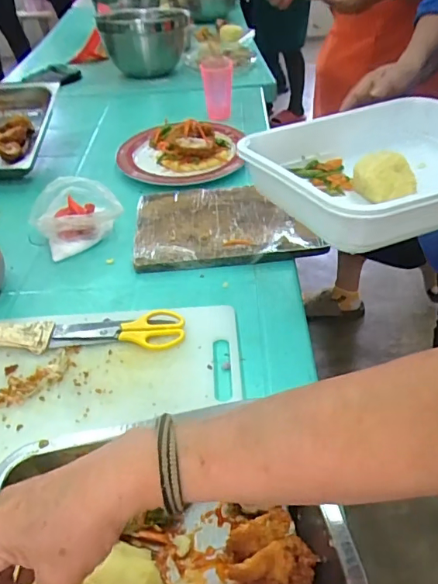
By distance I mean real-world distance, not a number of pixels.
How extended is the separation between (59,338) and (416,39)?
0.77 m

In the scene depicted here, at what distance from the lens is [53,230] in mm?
681

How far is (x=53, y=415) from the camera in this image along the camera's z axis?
47.2 cm

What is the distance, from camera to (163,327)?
55.1 cm

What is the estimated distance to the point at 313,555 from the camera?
1.110 feet

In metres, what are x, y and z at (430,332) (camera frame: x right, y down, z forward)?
(0.635, 0.121, 1.433)

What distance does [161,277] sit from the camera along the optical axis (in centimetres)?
64.7

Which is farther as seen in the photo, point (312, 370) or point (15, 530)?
point (312, 370)

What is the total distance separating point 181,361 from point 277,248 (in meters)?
0.24

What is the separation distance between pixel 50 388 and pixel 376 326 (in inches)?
47.20

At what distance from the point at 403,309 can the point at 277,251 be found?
94.1 cm

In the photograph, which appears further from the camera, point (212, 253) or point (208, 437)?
point (212, 253)

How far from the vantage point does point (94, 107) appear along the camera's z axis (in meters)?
1.16

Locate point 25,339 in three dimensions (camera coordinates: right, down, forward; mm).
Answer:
(-219, 54, 543)

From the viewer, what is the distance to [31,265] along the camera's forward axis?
0.70m

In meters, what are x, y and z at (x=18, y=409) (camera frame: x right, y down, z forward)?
(-0.200, 0.118, 0.477)

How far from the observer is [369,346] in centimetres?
147.2

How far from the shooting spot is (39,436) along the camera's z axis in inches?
17.83

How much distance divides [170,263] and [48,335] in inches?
7.46

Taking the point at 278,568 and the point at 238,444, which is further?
the point at 278,568

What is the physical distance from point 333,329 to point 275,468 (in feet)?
4.30

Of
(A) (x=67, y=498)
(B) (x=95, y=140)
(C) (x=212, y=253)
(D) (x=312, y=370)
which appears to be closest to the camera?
(A) (x=67, y=498)

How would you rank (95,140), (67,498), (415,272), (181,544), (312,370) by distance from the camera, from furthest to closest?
(415,272)
(95,140)
(312,370)
(181,544)
(67,498)
